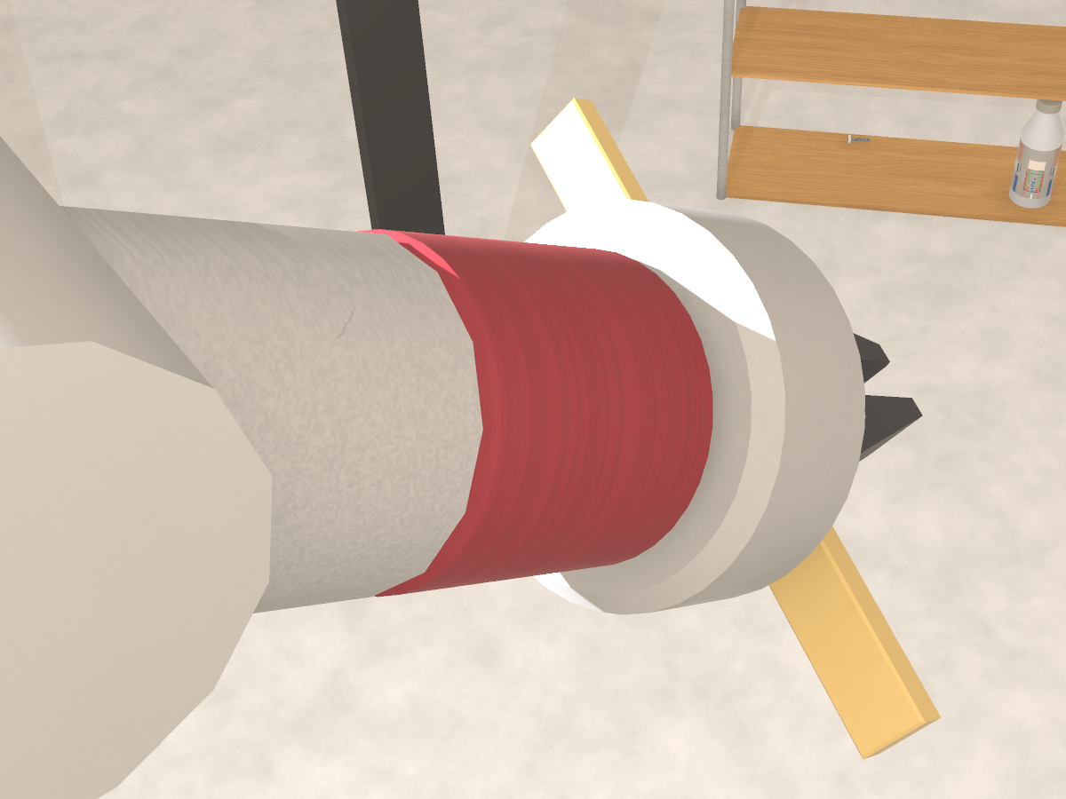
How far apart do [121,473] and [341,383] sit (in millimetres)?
43

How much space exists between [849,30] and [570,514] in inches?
74.75

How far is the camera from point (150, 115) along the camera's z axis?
2293 millimetres

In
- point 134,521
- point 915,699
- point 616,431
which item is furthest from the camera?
point 915,699

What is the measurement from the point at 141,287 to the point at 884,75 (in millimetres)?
1870

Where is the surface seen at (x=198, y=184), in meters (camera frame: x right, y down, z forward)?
(-0.458, -0.295, 2.170)

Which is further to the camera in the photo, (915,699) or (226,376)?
(915,699)

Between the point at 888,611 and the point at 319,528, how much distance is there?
4.860 feet

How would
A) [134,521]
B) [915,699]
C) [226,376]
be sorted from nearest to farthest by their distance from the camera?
1. [134,521]
2. [226,376]
3. [915,699]

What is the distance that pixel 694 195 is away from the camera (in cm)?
209.6

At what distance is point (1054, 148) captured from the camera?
197.0 centimetres

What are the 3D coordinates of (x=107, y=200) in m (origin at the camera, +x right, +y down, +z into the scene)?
(-0.579, -0.271, 2.155)

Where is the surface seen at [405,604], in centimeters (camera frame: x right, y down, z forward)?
(-13.2, 21.2, 163.7)

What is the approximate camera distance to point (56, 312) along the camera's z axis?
5.26 inches

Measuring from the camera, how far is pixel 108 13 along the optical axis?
2.501 metres

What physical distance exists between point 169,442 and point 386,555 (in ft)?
0.187

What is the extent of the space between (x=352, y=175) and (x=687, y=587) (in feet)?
6.467

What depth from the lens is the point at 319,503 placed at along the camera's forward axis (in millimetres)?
181

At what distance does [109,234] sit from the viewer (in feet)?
0.562

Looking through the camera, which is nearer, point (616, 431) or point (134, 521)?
point (134, 521)

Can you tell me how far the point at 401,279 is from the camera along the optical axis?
197mm

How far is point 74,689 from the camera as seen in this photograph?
15.4 cm
